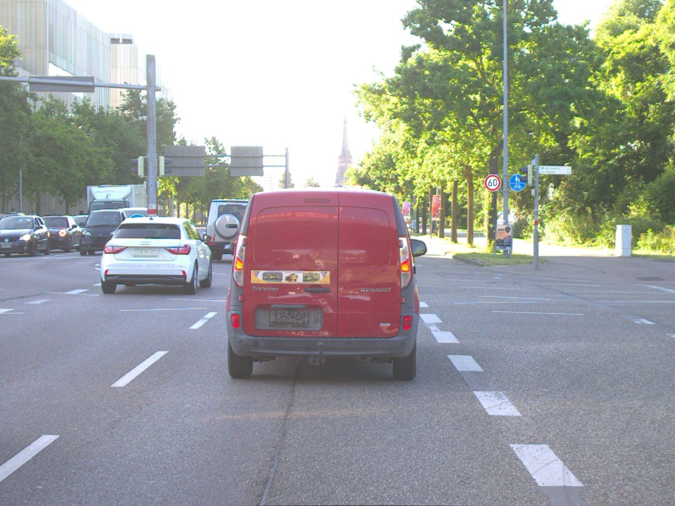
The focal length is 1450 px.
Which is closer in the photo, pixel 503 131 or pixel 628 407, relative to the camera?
pixel 628 407

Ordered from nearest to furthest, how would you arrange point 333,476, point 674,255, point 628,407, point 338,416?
1. point 333,476
2. point 338,416
3. point 628,407
4. point 674,255

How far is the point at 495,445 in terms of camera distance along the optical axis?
9638 mm

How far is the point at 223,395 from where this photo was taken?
11949mm

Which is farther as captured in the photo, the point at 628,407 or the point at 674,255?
the point at 674,255

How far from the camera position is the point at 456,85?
5273 centimetres

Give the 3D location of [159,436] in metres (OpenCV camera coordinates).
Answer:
(-1.21, 1.23, 9.82)

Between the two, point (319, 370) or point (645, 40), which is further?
point (645, 40)

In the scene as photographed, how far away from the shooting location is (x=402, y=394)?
12170 millimetres

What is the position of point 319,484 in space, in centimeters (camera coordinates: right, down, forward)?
(-11, 131, 825)

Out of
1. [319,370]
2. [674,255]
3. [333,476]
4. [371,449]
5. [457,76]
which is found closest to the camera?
[333,476]

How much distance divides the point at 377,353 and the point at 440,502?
4658mm

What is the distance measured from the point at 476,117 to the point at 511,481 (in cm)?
4541

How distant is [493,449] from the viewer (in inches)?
372

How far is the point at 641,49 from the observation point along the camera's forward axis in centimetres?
7078

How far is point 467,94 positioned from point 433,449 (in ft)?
146

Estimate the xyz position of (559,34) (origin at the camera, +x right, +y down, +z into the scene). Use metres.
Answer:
(8.22, -8.06, 53.53)

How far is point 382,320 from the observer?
1243 centimetres

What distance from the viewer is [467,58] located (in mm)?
53795

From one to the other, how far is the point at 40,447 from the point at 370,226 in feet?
13.6

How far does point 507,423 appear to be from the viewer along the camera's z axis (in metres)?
10.6

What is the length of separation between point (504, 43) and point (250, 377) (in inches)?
1579

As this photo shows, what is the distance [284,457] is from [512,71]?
49.9 m
